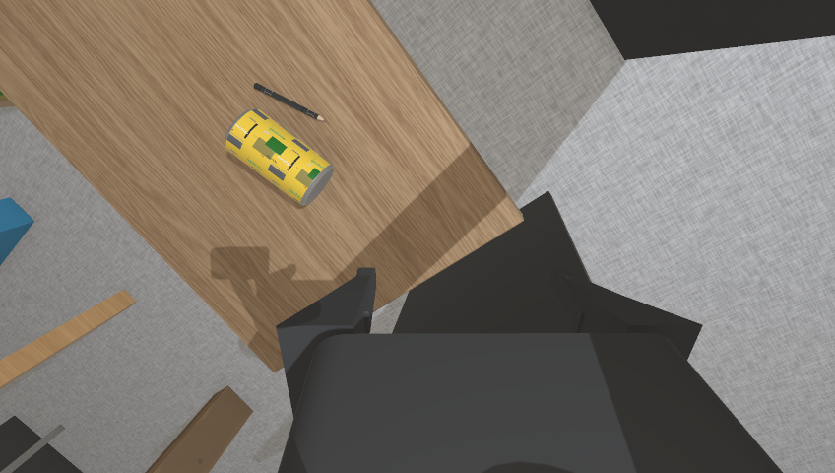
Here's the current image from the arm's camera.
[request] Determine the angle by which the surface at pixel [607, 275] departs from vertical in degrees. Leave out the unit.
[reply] 90
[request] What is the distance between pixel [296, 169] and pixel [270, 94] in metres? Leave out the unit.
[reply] 0.11
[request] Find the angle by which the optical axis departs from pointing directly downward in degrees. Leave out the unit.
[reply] 25
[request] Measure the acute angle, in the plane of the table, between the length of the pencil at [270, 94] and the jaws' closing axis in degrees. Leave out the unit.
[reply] 24
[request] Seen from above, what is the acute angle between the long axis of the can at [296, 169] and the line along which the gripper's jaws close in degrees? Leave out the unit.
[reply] 35
